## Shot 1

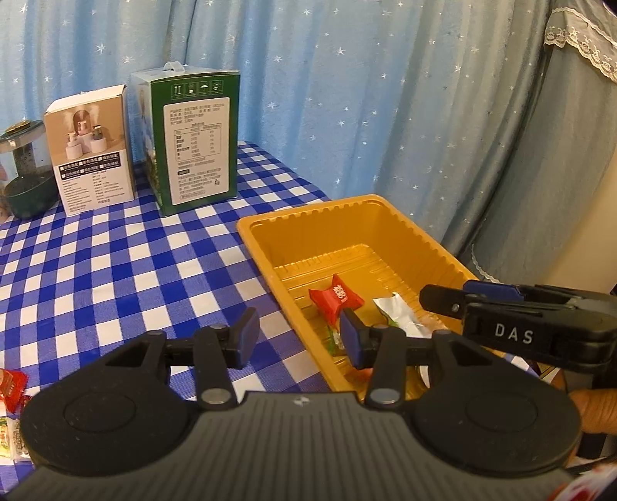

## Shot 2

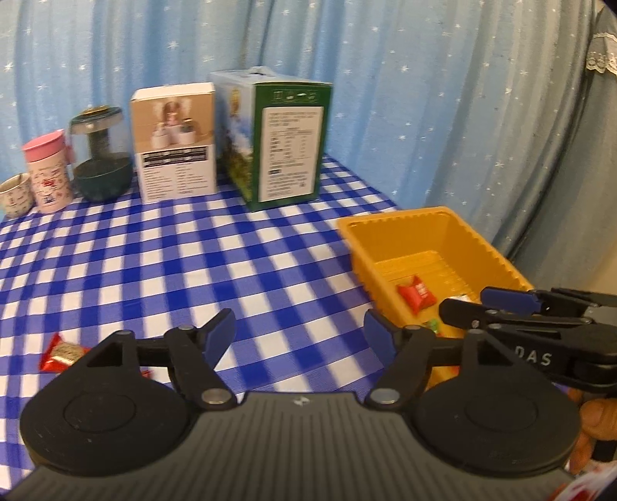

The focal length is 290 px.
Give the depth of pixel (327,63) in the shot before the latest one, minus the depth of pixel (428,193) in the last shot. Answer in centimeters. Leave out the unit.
-34.6
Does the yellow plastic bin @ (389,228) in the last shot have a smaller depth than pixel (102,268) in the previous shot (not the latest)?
No.
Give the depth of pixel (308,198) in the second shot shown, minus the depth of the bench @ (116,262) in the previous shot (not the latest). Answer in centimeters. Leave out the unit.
17.9
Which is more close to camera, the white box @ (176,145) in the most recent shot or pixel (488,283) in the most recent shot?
pixel (488,283) in the most recent shot
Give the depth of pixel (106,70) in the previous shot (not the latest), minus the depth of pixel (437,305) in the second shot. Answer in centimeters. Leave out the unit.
14.8
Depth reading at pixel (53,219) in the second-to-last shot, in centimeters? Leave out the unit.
35.1
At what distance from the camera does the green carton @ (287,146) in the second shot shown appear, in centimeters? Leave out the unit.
40.7
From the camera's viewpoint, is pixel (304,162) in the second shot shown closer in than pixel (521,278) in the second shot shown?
No.
